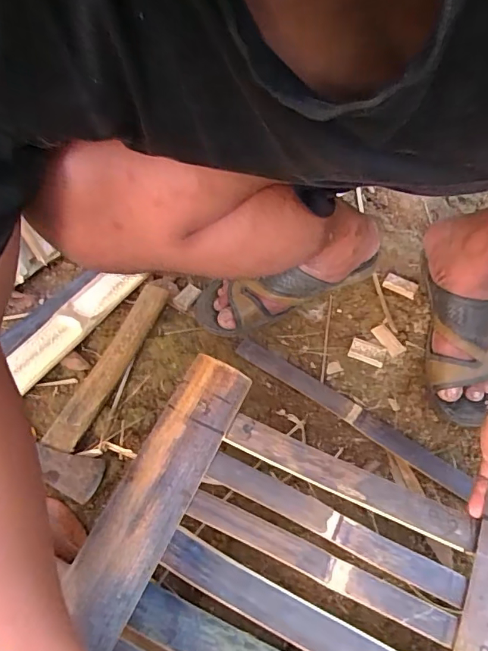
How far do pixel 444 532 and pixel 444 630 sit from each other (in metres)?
0.07

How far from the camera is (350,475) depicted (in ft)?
1.31

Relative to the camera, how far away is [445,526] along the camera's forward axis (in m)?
0.39

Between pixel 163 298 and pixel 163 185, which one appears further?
pixel 163 298

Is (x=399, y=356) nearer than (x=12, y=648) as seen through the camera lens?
No

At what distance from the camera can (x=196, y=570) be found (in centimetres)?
35.9

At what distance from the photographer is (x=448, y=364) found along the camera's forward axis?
56.1 centimetres

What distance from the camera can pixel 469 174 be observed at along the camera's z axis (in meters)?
0.26

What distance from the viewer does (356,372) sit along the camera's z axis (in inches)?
23.39

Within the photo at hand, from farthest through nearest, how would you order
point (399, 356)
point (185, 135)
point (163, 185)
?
point (399, 356), point (163, 185), point (185, 135)

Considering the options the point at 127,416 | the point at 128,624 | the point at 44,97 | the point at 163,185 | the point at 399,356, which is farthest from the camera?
the point at 399,356

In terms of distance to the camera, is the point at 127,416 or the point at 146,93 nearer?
the point at 146,93

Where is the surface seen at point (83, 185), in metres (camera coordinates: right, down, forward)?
(-0.097, -0.084, 0.284)

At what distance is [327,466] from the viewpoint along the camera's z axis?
0.40 m

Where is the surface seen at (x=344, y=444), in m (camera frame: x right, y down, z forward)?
(0.118, 0.139, 0.552)

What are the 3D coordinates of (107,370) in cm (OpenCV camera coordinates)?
(-16.2, 5.3, 56.1)

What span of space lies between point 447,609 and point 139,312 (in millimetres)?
447

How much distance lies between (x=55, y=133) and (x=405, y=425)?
0.49m

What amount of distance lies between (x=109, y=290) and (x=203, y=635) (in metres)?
0.44

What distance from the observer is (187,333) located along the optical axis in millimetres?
621

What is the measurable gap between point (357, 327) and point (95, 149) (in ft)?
1.46

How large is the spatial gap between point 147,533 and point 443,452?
1.151 ft

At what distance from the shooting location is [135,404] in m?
0.55
